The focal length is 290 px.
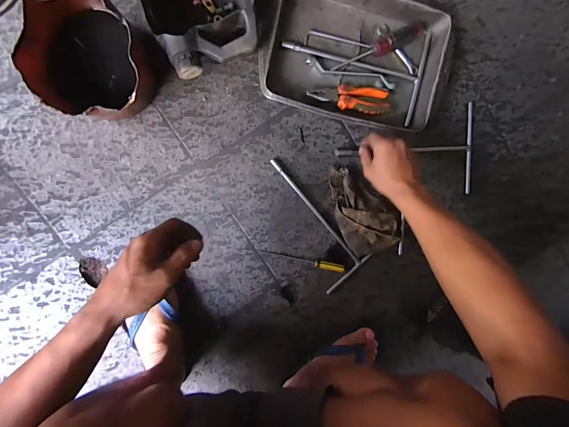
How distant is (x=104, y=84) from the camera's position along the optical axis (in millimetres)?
492

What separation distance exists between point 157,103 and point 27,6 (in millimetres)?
206

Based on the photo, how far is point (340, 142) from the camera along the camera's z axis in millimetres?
595

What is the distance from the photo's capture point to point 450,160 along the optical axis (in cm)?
61.6

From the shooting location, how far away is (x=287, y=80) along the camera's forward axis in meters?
0.552

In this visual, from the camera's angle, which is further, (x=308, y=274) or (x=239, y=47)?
(x=308, y=274)

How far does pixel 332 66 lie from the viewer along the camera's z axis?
0.566 meters

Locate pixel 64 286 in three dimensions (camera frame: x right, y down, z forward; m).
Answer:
(-0.427, 0.143, 0.565)

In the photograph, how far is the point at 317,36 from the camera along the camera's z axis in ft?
1.831

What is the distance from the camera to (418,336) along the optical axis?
656 mm

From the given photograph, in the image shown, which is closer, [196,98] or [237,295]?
[196,98]

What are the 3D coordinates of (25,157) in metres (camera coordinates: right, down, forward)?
(-0.475, -0.104, 0.528)

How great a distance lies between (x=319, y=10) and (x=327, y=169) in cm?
31.3

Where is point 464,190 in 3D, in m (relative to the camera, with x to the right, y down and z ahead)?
(0.395, -0.050, 0.621)

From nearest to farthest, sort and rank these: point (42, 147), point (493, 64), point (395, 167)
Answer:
point (395, 167), point (42, 147), point (493, 64)

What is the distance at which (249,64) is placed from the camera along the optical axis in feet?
1.833

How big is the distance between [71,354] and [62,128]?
1.429ft

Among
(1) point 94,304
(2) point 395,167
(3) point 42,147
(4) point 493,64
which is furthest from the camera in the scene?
(4) point 493,64

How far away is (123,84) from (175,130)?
11.2cm

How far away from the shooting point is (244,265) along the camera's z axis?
602 mm

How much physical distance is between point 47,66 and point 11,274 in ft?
1.286

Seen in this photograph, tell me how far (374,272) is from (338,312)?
118 millimetres

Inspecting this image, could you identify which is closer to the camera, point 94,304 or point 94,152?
point 94,304
